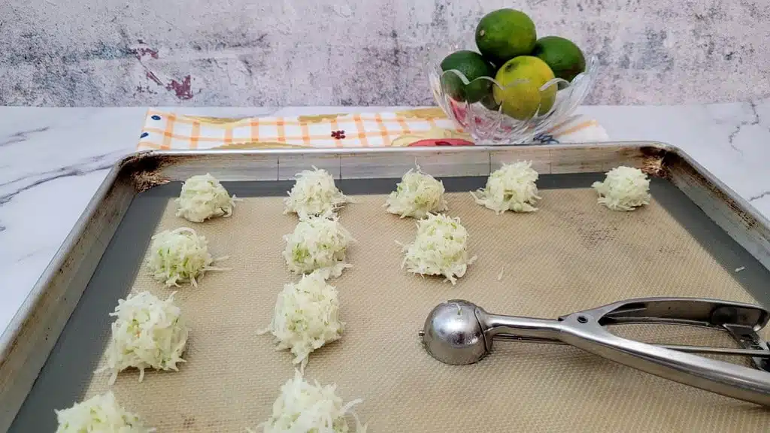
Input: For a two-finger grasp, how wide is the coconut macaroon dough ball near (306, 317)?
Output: Best guess: 4.5 centimetres.
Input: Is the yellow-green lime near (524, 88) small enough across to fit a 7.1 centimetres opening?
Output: Yes.
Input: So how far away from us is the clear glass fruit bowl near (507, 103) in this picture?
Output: The depth is 67.7 centimetres.
